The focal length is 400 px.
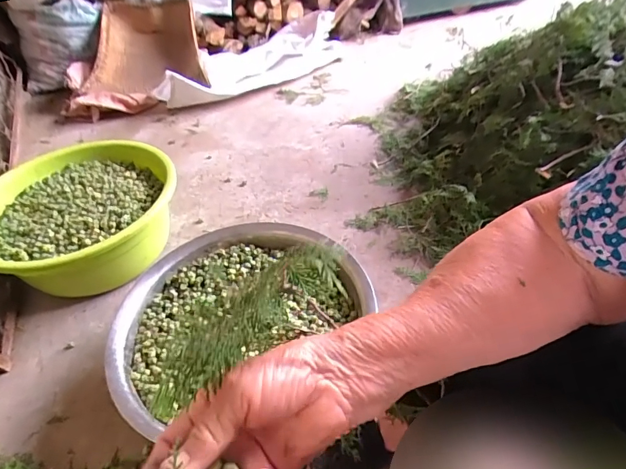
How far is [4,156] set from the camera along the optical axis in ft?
4.25

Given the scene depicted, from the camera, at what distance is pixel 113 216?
0.87m

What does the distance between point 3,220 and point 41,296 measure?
0.620 feet

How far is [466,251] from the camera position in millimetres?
281

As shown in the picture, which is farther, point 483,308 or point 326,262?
point 326,262

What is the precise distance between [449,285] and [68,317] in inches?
34.58

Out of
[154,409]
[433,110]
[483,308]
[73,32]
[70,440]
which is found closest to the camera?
[483,308]

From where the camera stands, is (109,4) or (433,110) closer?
(433,110)

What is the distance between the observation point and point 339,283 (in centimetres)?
74.9

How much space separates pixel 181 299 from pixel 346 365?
581 millimetres

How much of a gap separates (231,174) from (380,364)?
1.02 m

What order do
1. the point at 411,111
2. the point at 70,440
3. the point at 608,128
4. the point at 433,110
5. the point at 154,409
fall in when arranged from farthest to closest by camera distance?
the point at 411,111
the point at 433,110
the point at 608,128
the point at 70,440
the point at 154,409

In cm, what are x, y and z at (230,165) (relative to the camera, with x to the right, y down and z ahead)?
(-25.0, -21.0, 122.8)

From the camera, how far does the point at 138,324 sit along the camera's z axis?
0.73 metres

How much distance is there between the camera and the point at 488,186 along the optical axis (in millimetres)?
923

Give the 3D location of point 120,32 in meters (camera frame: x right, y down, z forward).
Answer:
(-0.772, -0.810, 1.616)

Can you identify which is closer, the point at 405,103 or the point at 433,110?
the point at 433,110

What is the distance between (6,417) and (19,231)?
0.37 metres

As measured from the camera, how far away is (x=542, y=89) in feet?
3.04

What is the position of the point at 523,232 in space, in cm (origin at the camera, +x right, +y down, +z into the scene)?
(14.4, -0.1, 27.7)

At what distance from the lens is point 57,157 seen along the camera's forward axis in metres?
1.04

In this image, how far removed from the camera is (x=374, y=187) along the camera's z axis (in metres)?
1.14

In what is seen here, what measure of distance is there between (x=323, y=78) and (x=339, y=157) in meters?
0.62
